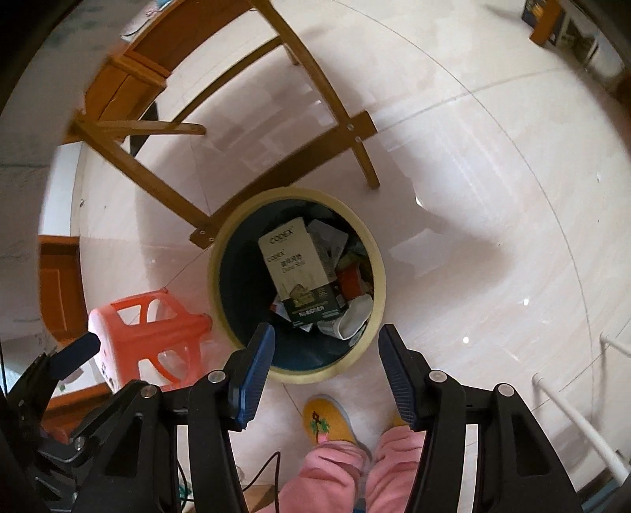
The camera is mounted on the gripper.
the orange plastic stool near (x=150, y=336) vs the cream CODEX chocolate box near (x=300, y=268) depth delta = 10.4cm
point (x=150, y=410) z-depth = 5.5cm
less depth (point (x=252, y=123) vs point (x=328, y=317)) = point (x=328, y=317)
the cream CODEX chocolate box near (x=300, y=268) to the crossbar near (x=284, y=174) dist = 16.6cm
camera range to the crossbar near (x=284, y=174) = 38.5cm
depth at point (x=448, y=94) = 43.9cm
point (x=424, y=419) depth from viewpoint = 6.5cm
